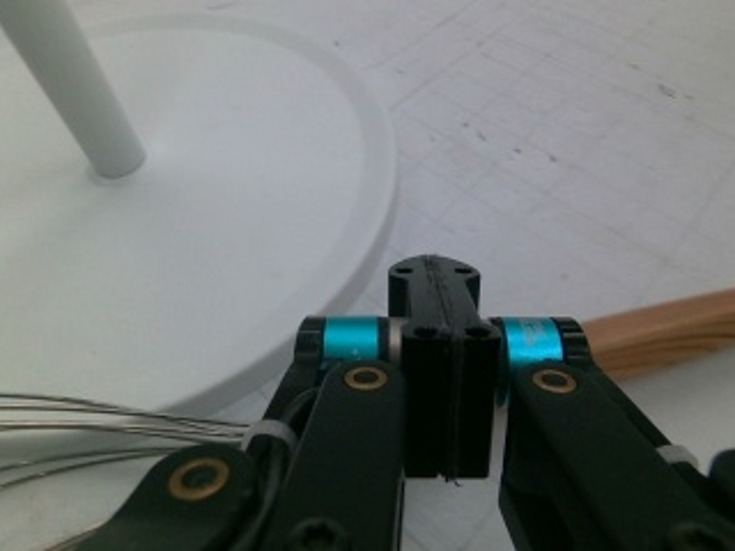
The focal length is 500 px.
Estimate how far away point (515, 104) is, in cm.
22.2
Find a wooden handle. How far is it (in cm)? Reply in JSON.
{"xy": [644, 338], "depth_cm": 12.8}
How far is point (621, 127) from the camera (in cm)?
21.3
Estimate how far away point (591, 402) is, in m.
0.065
